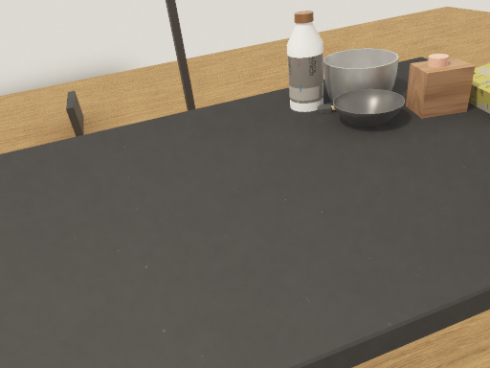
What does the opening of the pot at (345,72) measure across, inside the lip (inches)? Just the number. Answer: 4.6
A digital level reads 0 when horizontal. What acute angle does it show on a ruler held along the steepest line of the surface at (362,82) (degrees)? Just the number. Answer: 85
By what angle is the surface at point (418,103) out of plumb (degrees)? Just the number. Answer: 1
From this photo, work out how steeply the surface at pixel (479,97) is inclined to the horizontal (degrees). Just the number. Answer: 79
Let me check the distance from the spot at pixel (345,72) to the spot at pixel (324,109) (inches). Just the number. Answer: 2.6
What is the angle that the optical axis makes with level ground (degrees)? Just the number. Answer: 31
